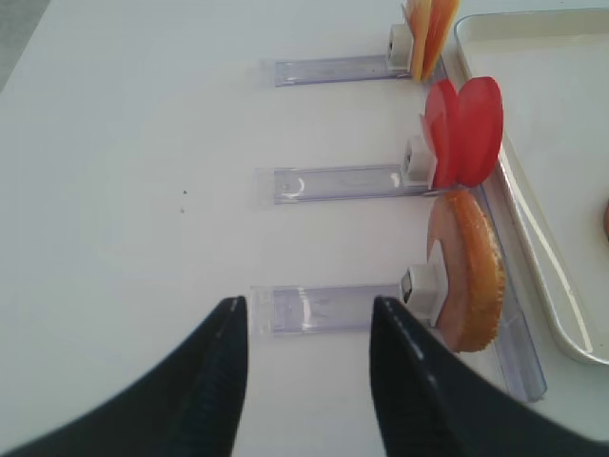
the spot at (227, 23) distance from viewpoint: 57.5 cm
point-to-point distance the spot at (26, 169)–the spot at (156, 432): 47.5 cm
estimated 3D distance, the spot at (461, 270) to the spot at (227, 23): 45.4 cm
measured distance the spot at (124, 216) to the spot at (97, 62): 23.6 cm
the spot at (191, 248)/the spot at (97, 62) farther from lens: The spot at (97, 62)
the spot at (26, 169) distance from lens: 45.8 cm
